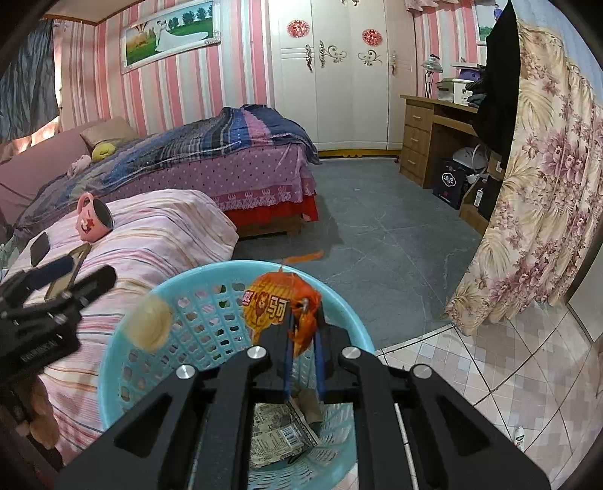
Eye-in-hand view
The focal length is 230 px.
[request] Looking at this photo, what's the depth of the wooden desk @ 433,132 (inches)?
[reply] 54 in
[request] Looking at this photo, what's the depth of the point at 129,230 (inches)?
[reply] 13 in
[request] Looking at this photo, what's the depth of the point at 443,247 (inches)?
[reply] 41 in
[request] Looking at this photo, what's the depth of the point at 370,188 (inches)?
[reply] 65 in
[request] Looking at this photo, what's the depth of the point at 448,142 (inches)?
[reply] 55 in
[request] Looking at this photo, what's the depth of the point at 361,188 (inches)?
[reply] 65 in
